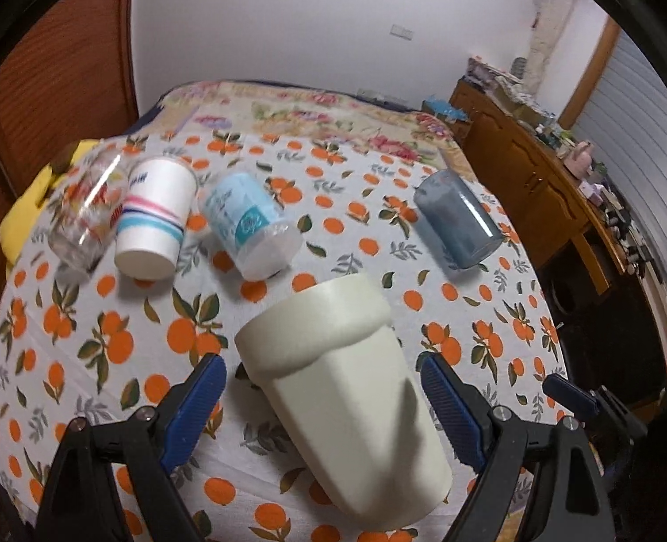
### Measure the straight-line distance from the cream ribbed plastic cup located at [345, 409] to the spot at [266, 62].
216.0 centimeters.

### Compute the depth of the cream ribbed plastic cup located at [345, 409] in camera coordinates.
10.4 centimeters.

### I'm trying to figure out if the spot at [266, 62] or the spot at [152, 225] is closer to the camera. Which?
The spot at [152, 225].

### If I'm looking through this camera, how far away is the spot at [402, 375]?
11.8 centimeters.

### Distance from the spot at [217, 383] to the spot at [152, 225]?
12.2 centimeters.

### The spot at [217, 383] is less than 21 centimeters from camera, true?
Yes.

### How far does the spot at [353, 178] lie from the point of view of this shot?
31.9 centimeters.

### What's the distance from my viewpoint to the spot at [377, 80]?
171.2 centimeters.

